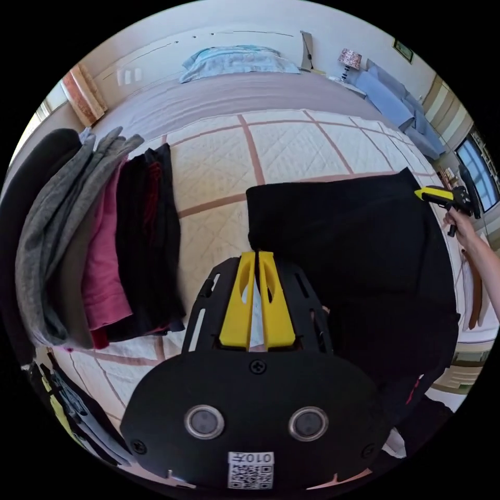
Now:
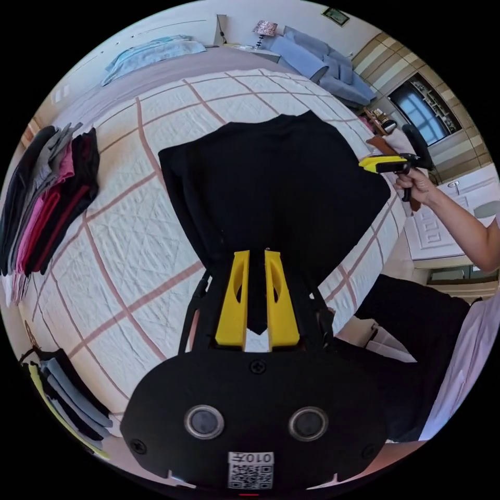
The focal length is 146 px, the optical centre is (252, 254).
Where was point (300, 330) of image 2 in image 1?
on the gripper
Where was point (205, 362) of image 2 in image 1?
on the gripper
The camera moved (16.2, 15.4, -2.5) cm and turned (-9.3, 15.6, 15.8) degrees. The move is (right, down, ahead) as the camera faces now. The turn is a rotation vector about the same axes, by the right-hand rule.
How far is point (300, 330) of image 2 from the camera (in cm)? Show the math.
Same point in image 1: it moves with the camera, so can't triangulate
Depth by eye ~ 6.5 cm
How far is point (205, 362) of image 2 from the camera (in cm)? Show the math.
Same point in image 1: it moves with the camera, so can't triangulate
Depth by eye ~ 4.7 cm
